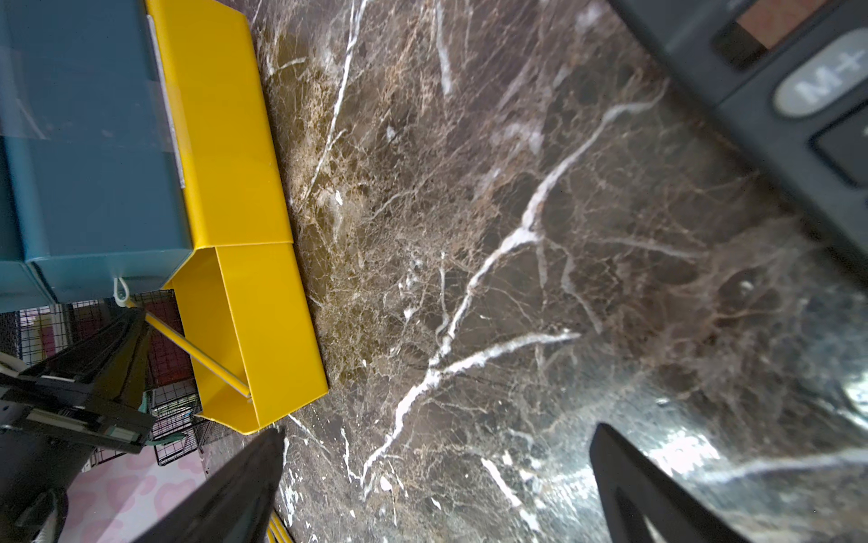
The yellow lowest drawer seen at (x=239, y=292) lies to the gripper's left.
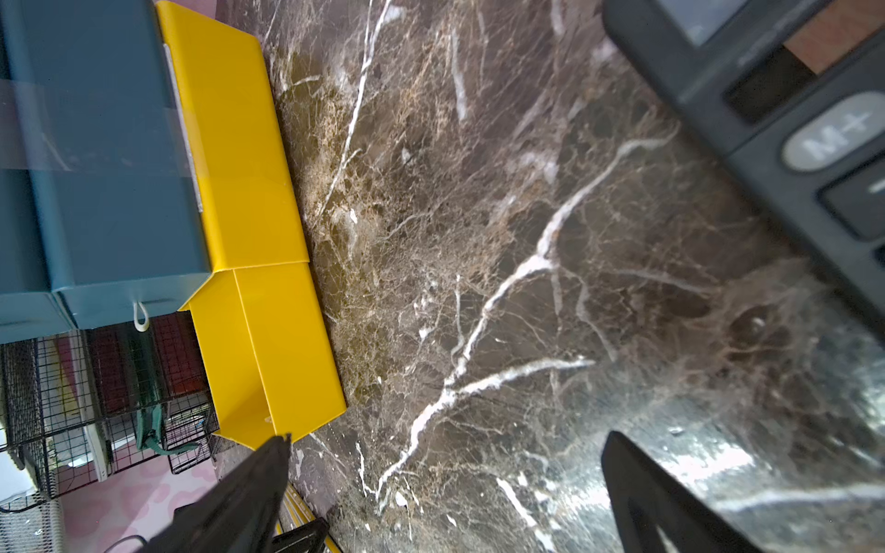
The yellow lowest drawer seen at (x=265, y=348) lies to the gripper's left.
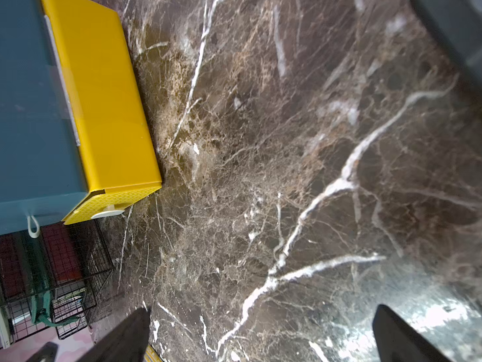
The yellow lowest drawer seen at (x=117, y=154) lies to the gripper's left.
